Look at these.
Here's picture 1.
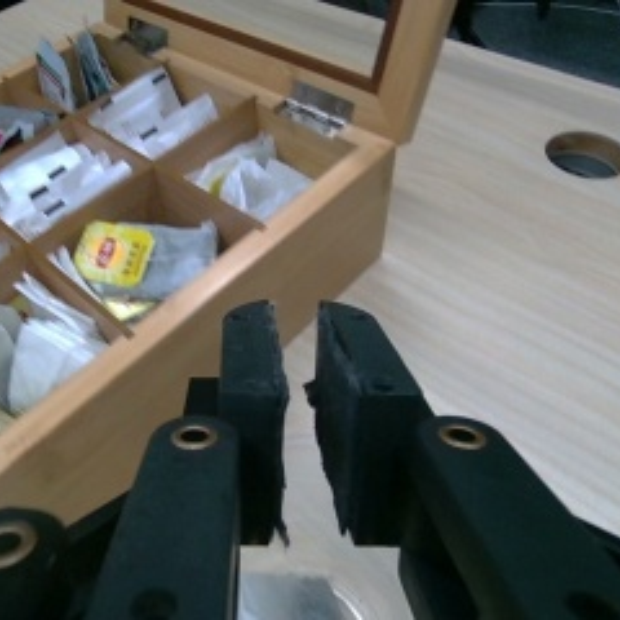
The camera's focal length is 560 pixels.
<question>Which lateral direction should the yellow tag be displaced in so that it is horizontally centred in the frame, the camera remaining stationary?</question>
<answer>right</answer>
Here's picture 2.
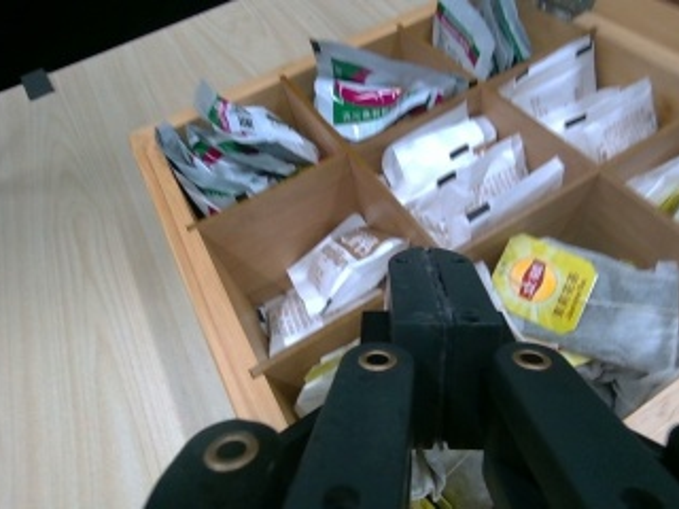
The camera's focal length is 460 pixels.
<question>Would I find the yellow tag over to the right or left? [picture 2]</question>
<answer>right</answer>
